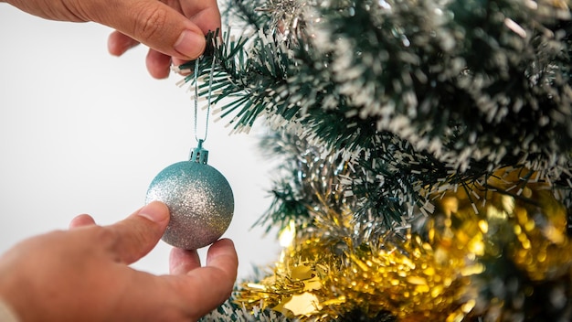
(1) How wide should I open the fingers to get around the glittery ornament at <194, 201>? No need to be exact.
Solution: 5 cm
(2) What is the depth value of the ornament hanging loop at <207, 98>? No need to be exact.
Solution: 44 cm
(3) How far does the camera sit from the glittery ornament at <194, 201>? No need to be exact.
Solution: 43 cm
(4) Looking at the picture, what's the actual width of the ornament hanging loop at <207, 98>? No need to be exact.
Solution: 1 cm
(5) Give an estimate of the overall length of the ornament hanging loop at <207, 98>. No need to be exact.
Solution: 5 cm
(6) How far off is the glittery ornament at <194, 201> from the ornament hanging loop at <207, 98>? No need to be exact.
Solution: 6 cm
